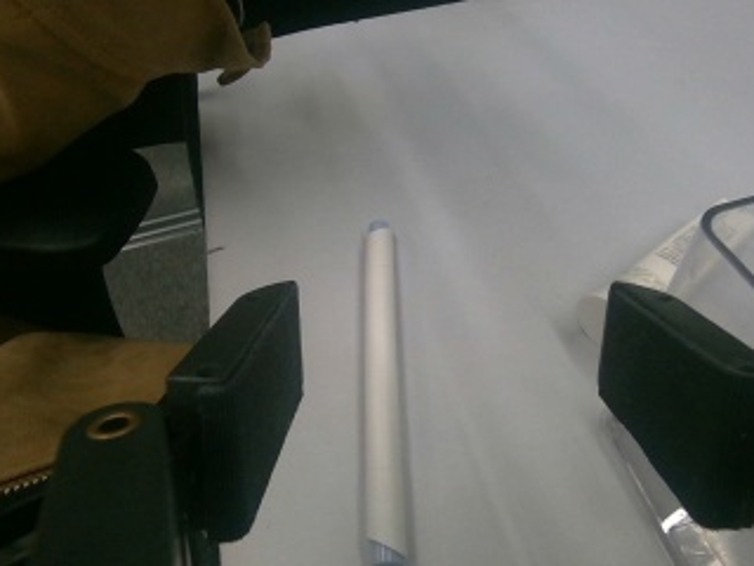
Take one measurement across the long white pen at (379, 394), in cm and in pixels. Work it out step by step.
True span ~ 1.6 cm
Edges: (361, 395), (404, 393)
Apparent span = sqrt((404 - 361)**2 + (395 - 393)**2) = 43 px
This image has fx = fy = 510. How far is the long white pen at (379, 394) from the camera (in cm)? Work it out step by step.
Distance = focal length * true span / apparent span = 510 * 1.6 / 43 = 19.0 cm
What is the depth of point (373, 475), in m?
0.173
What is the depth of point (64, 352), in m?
0.277
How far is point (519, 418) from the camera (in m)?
0.191
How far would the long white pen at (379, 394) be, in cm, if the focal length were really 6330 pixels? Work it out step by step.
Distance = focal length * true span / apparent span = 6330 * 1.6 / 43 = 235.5 cm
